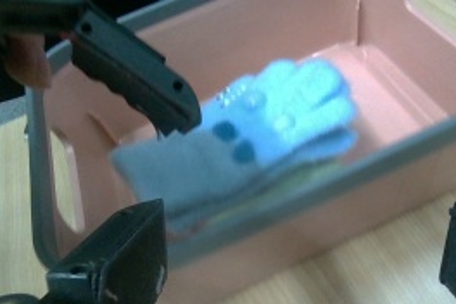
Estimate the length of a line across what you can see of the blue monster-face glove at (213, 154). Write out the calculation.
Physical span ≈ 12.7 cm
Opposite edges: (135, 193), (347, 88)
Apparent span = √((347 - 135)² + (193 - 88)²) = 237 px
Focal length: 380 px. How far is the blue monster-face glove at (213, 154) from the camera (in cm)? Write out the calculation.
Depth = focal length · physical span / apparent span = 380 · 12.7 / 237 = 20.4 cm
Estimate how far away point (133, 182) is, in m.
0.198
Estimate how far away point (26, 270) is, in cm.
26.9
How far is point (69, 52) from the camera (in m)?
0.259
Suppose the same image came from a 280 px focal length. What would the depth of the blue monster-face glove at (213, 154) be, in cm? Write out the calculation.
Depth = focal length · physical span / apparent span = 280 · 12.7 / 237 = 15.0 cm
